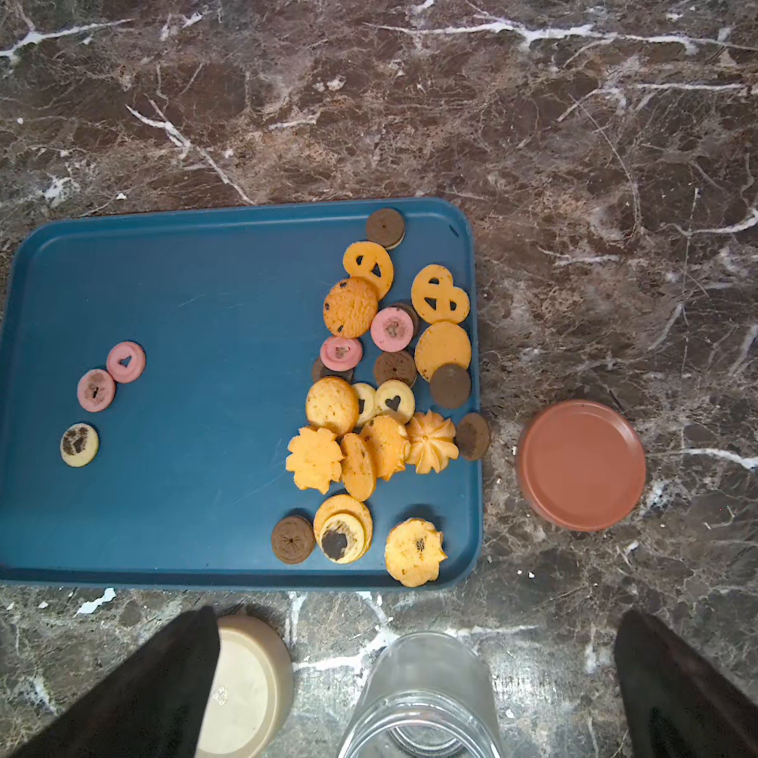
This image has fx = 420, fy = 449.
* **finger alignment to the beige lid at <247, 689>:** left: 11.0 cm, down: 20.0 cm
* **the terracotta lid at <580, 465> horizontal side vs hand:** right
* **the blue tray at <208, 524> distance (gripper tips):** 26.6 cm
* **camera-to-beige lid at <247, 689> distance:** 27.8 cm
